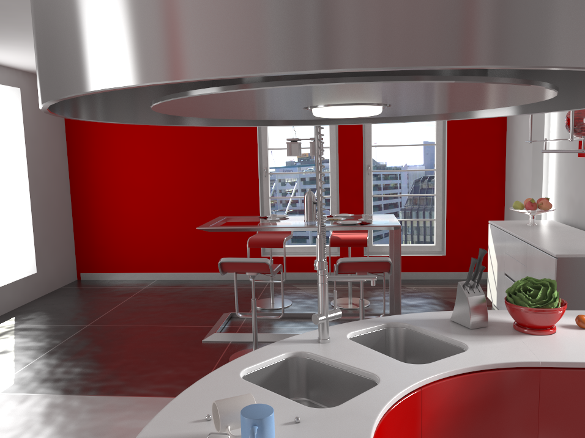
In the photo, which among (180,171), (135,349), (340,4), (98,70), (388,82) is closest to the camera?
(340,4)

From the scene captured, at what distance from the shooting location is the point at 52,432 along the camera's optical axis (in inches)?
126

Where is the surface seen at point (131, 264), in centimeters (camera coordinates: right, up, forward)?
(-212, -60, 714)

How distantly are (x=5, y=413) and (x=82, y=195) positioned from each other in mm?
4052

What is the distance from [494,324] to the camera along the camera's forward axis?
7.32 ft

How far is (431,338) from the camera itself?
2163 millimetres

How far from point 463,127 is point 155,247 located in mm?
4134

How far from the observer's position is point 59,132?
686 centimetres

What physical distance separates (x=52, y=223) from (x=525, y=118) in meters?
5.60

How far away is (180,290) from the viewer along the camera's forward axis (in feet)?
21.4

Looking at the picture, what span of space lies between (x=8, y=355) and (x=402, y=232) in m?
4.52

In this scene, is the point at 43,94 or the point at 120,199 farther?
the point at 120,199

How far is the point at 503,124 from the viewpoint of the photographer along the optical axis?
6.42 m

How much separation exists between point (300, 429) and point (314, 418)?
69mm

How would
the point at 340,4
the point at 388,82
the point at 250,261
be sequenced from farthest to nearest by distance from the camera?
the point at 250,261, the point at 388,82, the point at 340,4

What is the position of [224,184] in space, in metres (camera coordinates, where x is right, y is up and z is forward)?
(-0.86, 0.43, 6.87)

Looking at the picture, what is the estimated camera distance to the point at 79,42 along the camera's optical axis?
0.38 metres

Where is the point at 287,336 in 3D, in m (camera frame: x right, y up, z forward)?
(-0.04, -1.02, 4.66)

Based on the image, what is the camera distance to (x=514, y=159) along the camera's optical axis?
20.1 ft

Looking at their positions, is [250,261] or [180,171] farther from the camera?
[180,171]

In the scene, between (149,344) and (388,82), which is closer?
(388,82)

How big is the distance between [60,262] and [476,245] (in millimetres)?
5180

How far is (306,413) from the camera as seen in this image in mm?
1514
